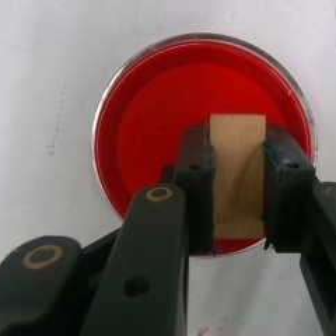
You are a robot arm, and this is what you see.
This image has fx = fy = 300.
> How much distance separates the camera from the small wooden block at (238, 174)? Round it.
4 inches.
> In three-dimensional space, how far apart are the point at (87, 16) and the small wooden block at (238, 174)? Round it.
3 inches.
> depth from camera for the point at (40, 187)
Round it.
5 inches.
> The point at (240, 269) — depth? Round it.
5 inches.
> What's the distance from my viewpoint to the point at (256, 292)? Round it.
5 inches.
